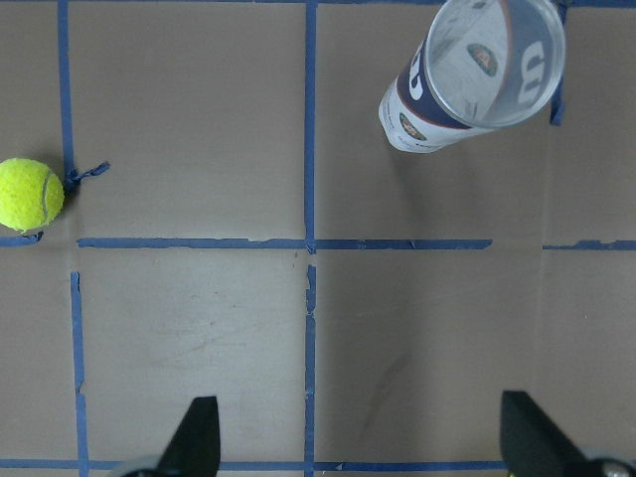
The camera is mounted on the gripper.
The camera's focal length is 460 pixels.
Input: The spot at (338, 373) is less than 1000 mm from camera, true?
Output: yes
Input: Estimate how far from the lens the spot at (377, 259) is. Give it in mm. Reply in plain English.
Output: That's 475 mm.
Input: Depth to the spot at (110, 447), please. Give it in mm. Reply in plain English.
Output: That's 495 mm.
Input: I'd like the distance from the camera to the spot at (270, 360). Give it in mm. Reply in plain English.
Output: Approximately 486 mm.
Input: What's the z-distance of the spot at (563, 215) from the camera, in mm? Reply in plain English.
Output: About 470 mm.
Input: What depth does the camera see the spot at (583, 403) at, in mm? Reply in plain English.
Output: Estimated at 492 mm.
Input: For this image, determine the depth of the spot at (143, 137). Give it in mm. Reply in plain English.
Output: I'd say 461 mm.
